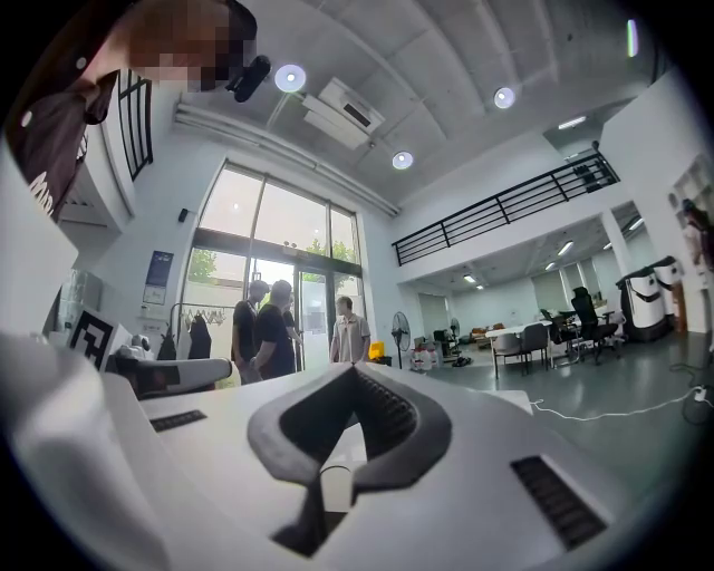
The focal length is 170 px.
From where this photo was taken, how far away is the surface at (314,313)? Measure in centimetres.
303.7 centimetres
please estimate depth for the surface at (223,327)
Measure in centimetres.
190.8 centimetres
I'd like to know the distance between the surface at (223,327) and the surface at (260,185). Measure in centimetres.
277.7 centimetres
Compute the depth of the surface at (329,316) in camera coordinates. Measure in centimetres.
322.4 centimetres
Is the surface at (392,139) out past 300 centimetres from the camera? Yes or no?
yes
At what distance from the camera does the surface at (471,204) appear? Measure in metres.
3.403 metres
